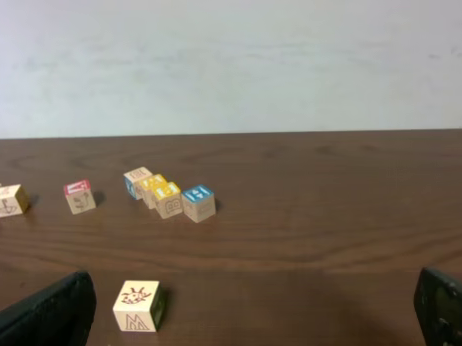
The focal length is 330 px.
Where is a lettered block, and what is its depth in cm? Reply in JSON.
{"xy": [198, 198], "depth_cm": 37.9}
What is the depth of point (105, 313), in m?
0.287
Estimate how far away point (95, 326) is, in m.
0.276
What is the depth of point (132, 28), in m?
0.521
